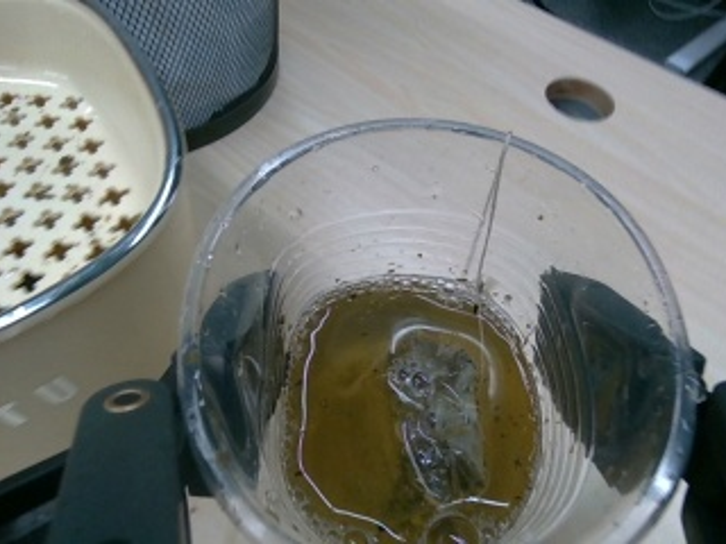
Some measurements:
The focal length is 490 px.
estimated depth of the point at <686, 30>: 156.9 centimeters
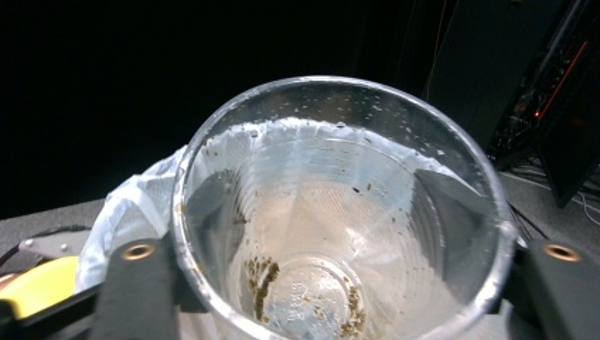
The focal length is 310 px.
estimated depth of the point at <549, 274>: 6.2 centimeters
